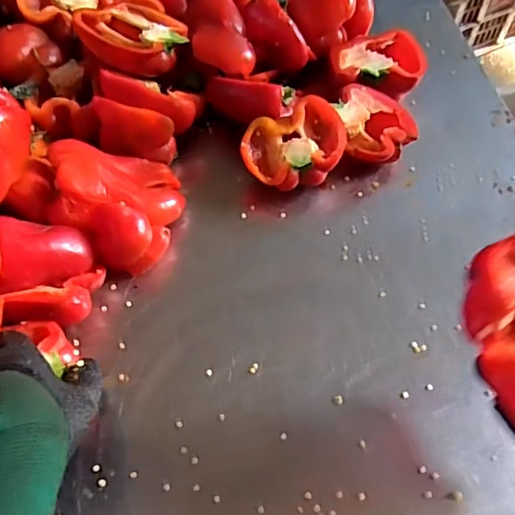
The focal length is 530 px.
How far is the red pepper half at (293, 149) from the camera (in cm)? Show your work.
Edge pixels: (239, 144), (346, 144)
Actual size ~ 10.4 cm
Apparent size = 346 - 239 = 107 px
Distance = focal length * actual size / apparent size = 530 * 10.4 / 107 = 51.5 cm
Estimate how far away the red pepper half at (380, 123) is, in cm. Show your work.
Edge pixels: (332, 104), (417, 138)
Actual size ~ 9.3 cm
Apparent size = sqrt((417 - 332)**2 + (138 - 104)**2) = 92 px
Distance = focal length * actual size / apparent size = 530 * 9.3 / 92 = 53.6 cm
